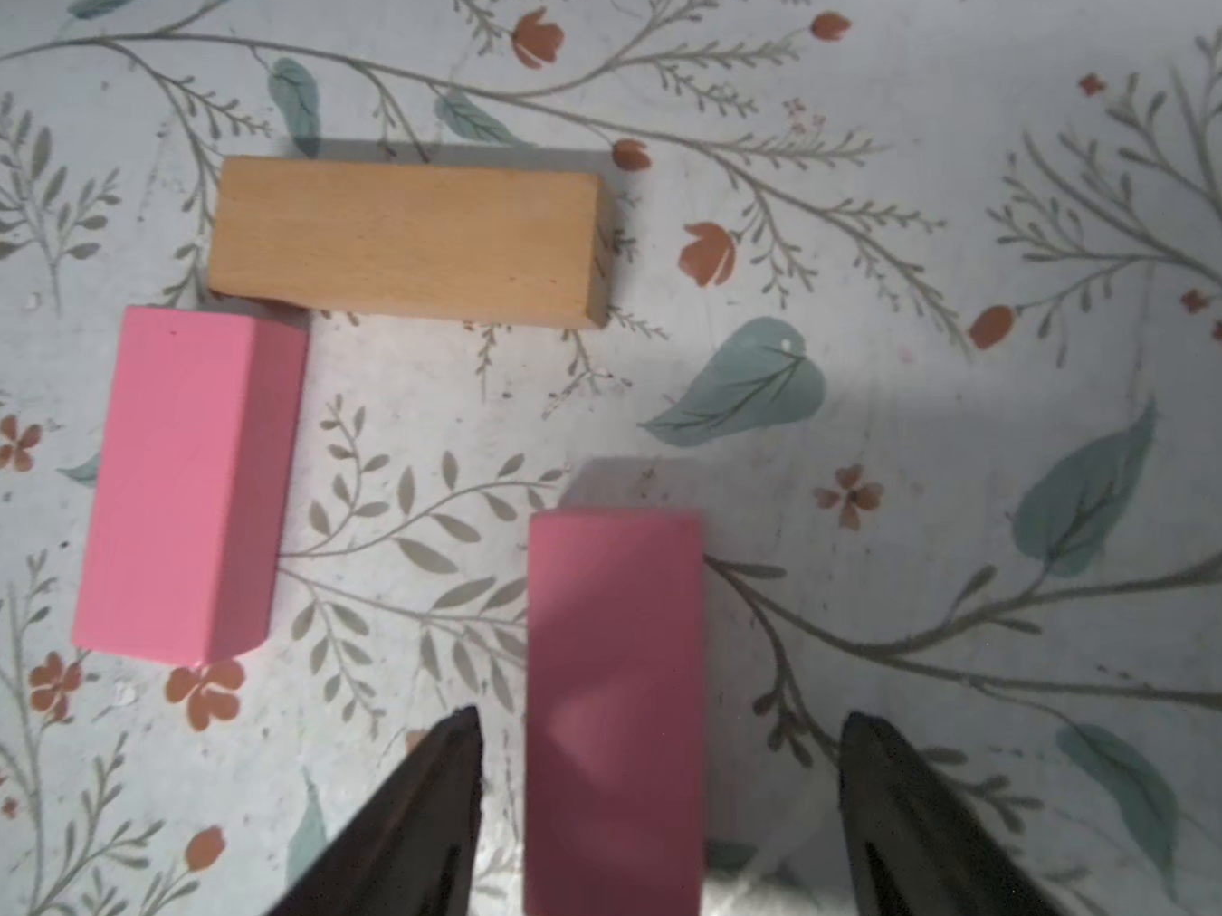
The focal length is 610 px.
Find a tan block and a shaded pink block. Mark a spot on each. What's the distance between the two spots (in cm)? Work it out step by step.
Tan block: pixel (404, 243), depth: about 11.0 cm
Shaded pink block: pixel (613, 624), depth: about 9.4 cm
Difference in the image plane: about 7.1 cm
Depth difference = 11.0 - 9.4 = 1.6 cm
Straight-line distance = sqrt(difference in the image plane^2 + depth difference^2) = sqrt(7.1^2 + 1.6^2) = 7.3 cm
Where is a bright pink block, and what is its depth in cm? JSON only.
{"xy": [188, 481], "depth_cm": 11.1}
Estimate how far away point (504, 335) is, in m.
0.12
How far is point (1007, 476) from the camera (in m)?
0.11
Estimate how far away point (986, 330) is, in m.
0.11
